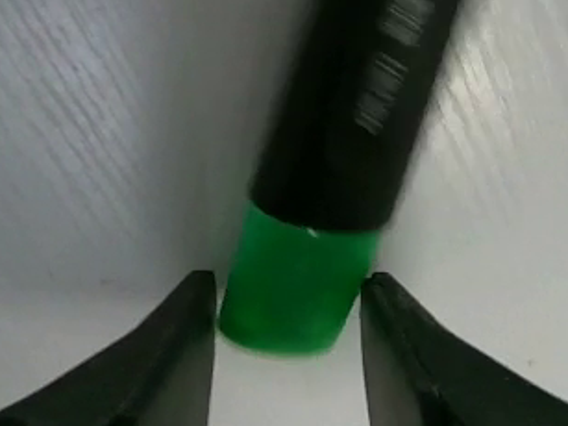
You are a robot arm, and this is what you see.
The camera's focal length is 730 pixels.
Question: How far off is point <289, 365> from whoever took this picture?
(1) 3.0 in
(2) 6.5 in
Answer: 2

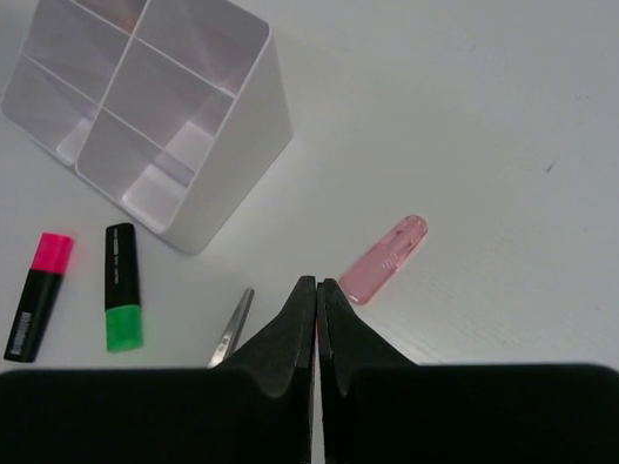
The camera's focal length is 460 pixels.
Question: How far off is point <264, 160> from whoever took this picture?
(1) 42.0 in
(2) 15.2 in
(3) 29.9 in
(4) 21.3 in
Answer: 2

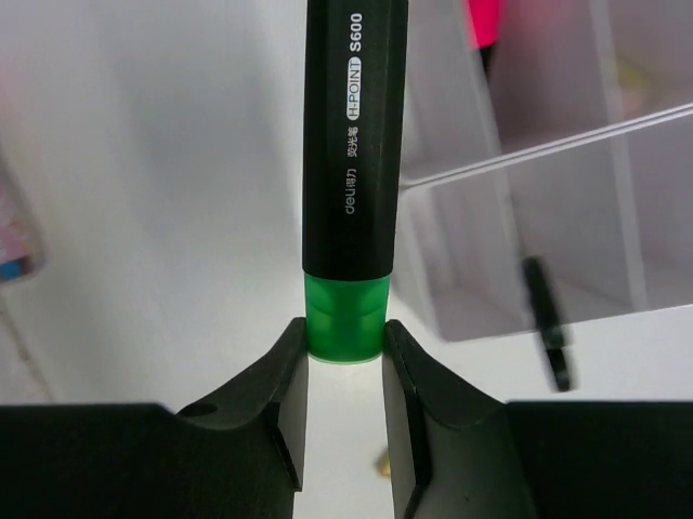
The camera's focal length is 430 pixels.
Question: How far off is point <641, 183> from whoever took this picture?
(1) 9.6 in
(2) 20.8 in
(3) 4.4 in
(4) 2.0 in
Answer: 1

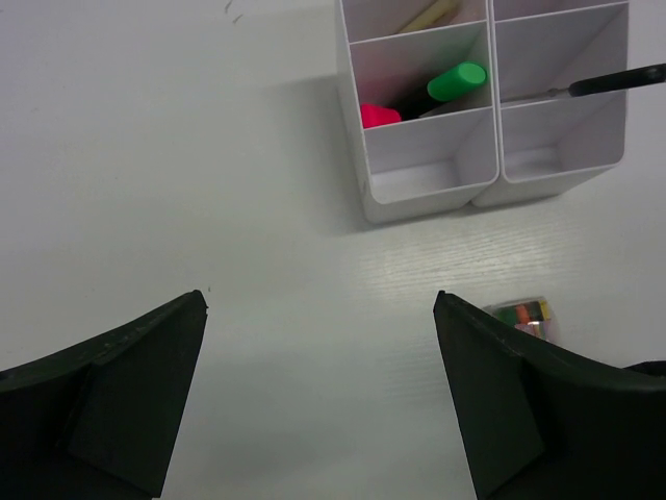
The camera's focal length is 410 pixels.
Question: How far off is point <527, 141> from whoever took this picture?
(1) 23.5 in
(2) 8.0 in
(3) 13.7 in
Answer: 3

